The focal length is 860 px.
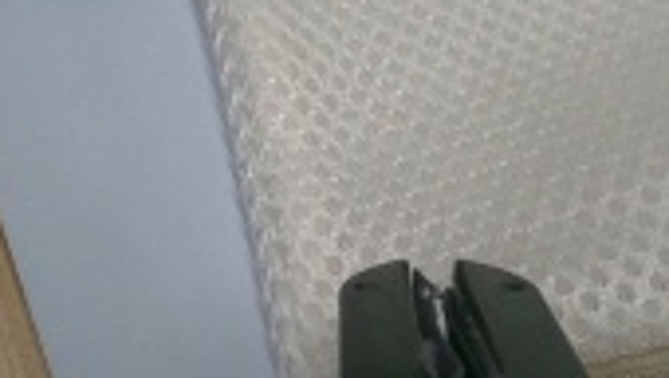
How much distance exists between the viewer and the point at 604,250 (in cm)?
10.2

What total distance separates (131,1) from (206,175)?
0.130 feet

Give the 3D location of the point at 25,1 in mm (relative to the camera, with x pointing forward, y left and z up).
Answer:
(168, 58, 35)

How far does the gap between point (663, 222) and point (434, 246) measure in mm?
28

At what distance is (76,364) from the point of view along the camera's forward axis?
13.9cm

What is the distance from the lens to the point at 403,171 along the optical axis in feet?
0.394

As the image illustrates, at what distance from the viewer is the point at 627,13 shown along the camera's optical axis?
5.91 inches

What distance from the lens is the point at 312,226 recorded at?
12.3cm

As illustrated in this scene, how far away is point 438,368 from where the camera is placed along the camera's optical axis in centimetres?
8.4

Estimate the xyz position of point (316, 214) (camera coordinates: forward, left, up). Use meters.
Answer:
(0.124, 0.002, -0.004)

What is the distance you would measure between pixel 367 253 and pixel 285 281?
0.019 m

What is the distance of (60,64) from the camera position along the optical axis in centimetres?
16.2

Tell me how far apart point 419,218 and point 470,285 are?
0.024m

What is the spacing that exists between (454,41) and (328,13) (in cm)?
2.6

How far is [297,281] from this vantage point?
0.125 metres

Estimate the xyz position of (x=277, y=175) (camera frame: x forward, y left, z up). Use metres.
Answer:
(0.134, 0.009, 0.002)

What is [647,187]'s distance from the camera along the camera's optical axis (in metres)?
0.107

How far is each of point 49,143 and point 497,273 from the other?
0.094 metres
